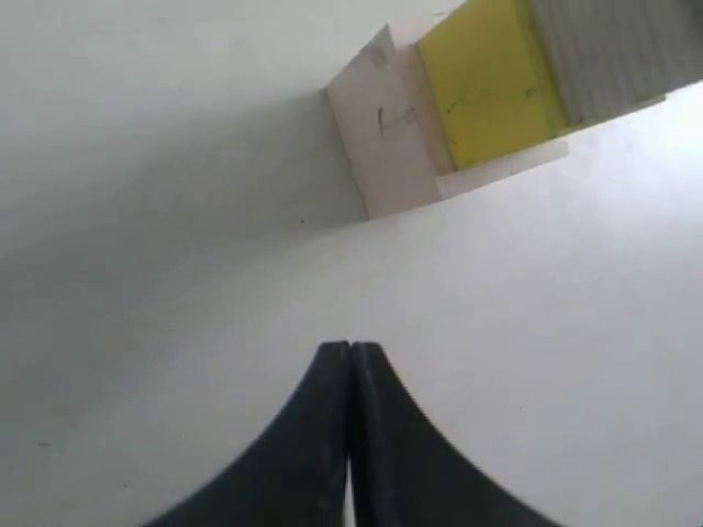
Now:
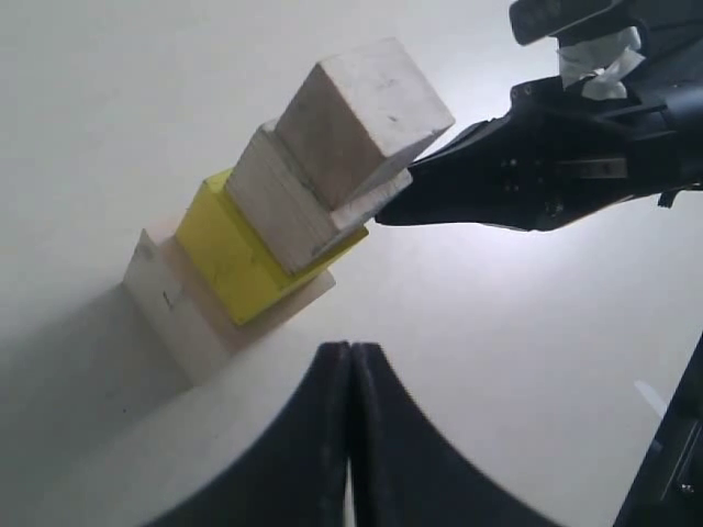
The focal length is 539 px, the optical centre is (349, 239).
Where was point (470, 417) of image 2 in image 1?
[632, 345]
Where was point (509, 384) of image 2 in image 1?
[683, 325]
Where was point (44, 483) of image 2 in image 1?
[221, 265]
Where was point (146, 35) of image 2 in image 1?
out of view
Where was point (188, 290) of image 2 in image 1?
[416, 112]
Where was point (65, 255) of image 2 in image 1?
[277, 41]
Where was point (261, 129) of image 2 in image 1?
out of view
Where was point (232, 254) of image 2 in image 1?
[498, 79]
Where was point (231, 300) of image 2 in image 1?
[464, 137]
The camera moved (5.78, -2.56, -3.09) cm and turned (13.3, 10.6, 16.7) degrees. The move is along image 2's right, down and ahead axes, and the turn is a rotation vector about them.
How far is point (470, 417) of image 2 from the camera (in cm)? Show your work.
In image 1: (632, 345)
Lens distortion: small
Corrected for the turn = (632, 345) rotated by (-13.3, -10.6, -16.7) degrees = (562, 395)
Shift in x = 562 - 470 = 92 px
Pixels from centre = 562 - 349 = 213 px
Depth = (focal length * move right - pixels from centre * move ahead) / shift = (539 * 5.78 - 213 * (-3.09)) / 92 = (3115.42 - (-658.17)) / 92 = 3773.59 / 92 = 41.0 cm
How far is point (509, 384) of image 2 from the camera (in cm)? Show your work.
In image 1: (683, 325)
Lens distortion: small
Corrected for the turn = (683, 325) rotated by (-13.3, -10.6, -16.7) degrees = (597, 361)
Shift in x = 597 - 509 = 88 px
Pixels from centre = 597 - 349 = 248 px
Depth = (focal length * move right - pixels from centre * move ahead) / shift = (539 * 5.78 - 248 * (-3.09)) / 88 = (3115.42 - (-766.32)) / 88 = 3881.74 / 88 = 44.1 cm
